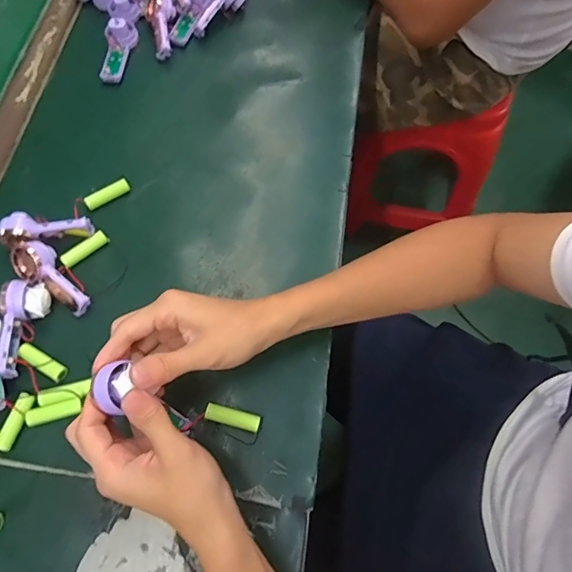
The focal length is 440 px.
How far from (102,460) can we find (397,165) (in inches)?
45.13

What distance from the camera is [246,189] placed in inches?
19.59

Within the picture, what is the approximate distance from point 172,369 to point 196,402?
0.116m

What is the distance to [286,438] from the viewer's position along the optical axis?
407mm

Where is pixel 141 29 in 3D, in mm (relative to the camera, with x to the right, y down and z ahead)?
(-191, -338, 582)

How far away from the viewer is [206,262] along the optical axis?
46.7 centimetres

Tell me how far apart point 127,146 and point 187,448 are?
1.243 feet

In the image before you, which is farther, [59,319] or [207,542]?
[59,319]

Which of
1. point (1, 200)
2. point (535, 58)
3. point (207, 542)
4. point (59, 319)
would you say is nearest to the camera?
point (207, 542)

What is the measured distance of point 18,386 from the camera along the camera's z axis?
0.408m

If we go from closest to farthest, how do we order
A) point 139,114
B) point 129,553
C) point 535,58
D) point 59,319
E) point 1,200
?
point 129,553 < point 59,319 < point 1,200 < point 139,114 < point 535,58

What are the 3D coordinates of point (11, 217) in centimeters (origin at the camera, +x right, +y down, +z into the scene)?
(-28.2, -7.0, 45.2)

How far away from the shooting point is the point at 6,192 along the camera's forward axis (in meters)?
0.506

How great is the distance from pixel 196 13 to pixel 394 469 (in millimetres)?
652

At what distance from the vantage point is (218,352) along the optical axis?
33.6cm

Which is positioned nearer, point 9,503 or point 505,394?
point 9,503

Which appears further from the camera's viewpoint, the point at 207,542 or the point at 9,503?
the point at 9,503

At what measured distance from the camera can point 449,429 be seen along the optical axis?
551 mm

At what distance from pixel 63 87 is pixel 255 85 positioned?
24.4 centimetres

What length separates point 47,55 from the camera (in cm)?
57.0

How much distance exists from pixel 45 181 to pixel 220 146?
206 millimetres

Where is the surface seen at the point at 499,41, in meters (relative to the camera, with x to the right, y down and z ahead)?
(0.346, -0.396, 0.712)

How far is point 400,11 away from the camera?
620 mm
